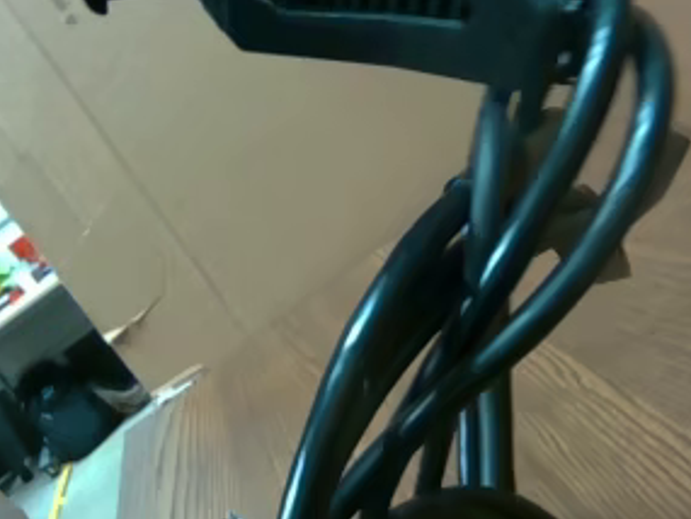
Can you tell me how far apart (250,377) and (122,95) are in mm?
370

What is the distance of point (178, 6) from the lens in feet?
3.079

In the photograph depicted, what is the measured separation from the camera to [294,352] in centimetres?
89.9

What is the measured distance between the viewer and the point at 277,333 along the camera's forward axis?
38.87 inches

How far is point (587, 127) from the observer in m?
0.118

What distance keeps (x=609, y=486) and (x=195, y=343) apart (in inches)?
26.41

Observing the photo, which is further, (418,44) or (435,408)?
(418,44)

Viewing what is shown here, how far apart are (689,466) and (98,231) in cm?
74.3

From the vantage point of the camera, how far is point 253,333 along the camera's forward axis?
1.041m

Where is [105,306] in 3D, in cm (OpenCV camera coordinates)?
(-30.7, 6.1, 98.7)

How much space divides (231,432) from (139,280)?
0.273 m

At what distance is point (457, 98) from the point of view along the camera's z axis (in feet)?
3.436

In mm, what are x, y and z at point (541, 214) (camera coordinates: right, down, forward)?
(28, -6, 115)

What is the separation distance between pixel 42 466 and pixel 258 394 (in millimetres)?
3268

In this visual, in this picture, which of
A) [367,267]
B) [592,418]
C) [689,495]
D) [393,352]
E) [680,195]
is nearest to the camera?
[393,352]

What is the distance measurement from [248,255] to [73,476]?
2863 millimetres

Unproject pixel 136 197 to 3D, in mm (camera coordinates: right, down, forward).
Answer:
(-260, -76, 970)

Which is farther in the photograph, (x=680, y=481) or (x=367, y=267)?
(x=367, y=267)

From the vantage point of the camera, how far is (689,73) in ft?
3.053

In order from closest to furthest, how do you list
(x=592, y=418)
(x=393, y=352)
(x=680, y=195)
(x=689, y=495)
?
(x=393, y=352) < (x=689, y=495) < (x=592, y=418) < (x=680, y=195)

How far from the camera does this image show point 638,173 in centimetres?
11.6

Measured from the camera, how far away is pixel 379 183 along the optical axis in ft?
3.430
